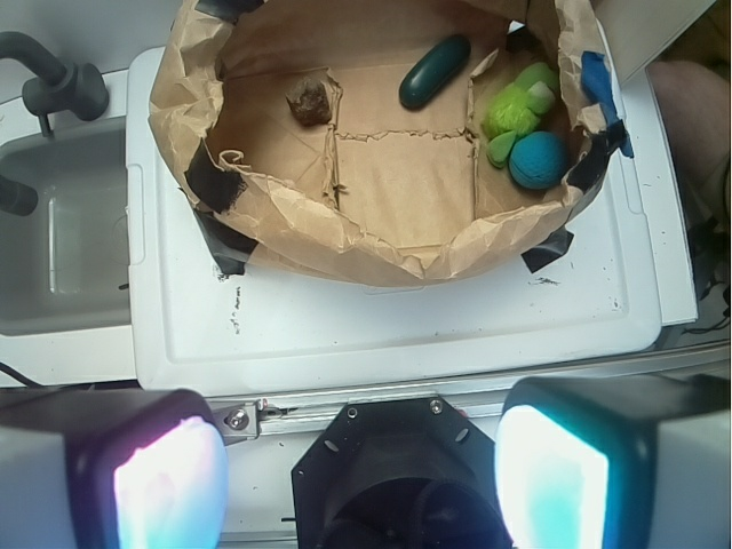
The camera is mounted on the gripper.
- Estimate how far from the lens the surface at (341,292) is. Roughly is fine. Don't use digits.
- twenty-eight centimetres
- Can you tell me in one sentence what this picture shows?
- A gripper's two brightly lit fingers point toward an open brown paper bag, patched with dark tape and holding a few small objects, that sits on a white plastic surface beside a grey sink.
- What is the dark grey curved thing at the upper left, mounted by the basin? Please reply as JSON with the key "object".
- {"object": "faucet"}
